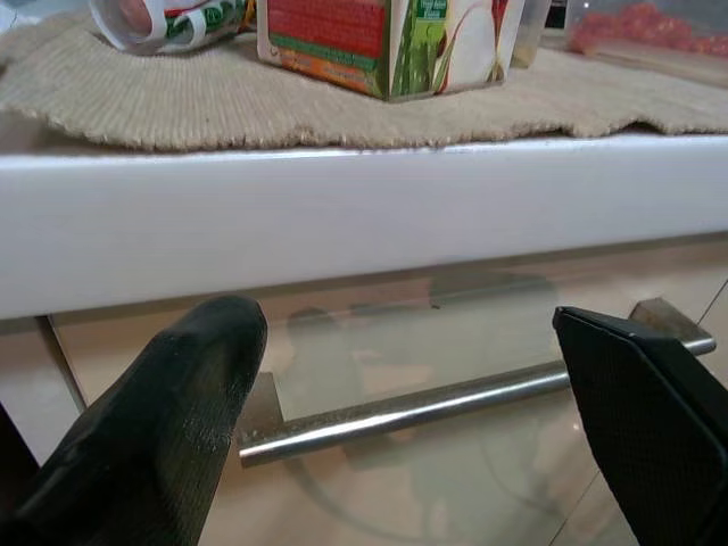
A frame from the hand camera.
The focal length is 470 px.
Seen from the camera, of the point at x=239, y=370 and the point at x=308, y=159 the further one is the point at x=308, y=159.
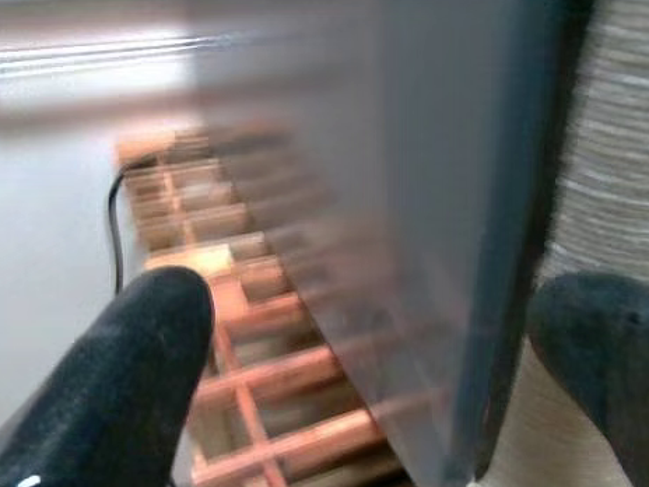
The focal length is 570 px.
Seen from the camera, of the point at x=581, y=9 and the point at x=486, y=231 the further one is the point at x=486, y=231.
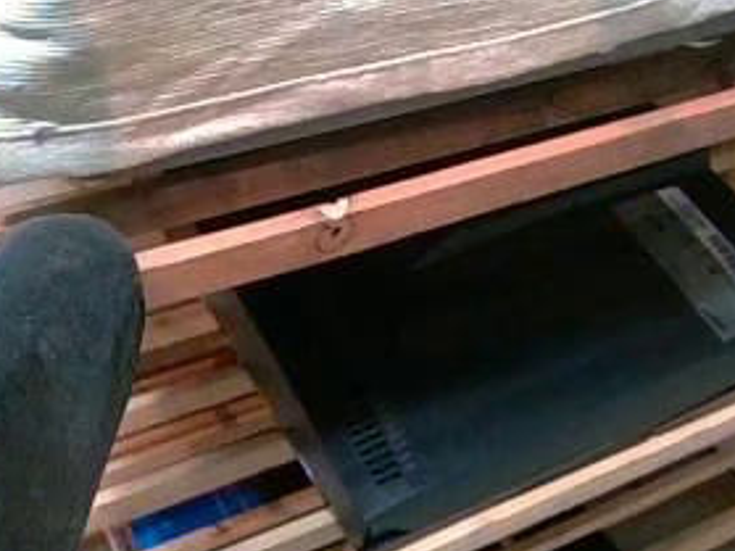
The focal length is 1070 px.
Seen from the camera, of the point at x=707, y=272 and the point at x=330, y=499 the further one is the point at x=707, y=272.
